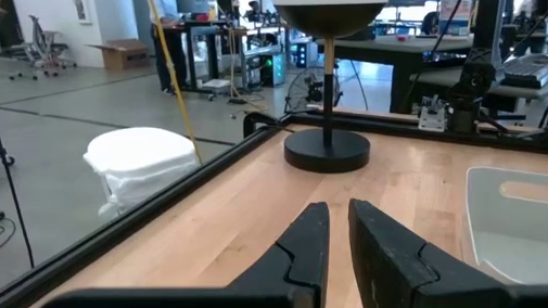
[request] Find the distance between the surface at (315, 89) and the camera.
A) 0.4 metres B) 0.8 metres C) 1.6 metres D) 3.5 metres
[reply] D) 3.5 metres
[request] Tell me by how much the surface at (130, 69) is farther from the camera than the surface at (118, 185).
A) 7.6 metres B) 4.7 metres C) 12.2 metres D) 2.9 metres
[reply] B) 4.7 metres
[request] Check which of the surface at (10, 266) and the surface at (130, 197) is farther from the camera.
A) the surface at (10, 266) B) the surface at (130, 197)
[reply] A) the surface at (10, 266)
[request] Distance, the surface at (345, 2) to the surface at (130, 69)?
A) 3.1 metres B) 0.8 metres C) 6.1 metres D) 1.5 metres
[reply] C) 6.1 metres
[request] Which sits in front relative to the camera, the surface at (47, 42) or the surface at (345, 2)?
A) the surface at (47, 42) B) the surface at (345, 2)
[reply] B) the surface at (345, 2)
